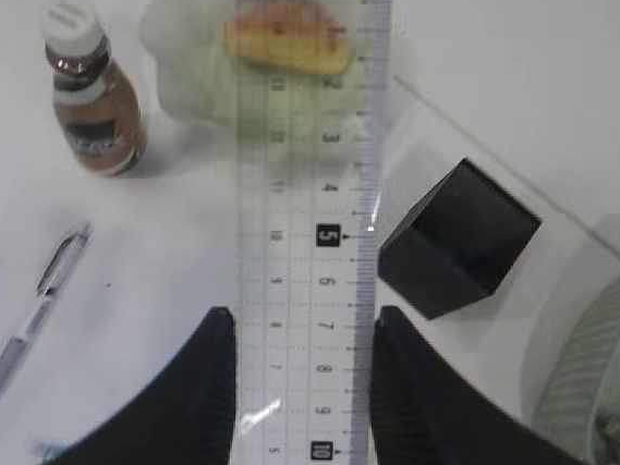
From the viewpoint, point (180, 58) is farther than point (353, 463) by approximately 349 mm.
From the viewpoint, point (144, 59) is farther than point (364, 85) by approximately 388 mm.
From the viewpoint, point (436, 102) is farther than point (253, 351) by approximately 416 mm.
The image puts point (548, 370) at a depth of 467 mm.
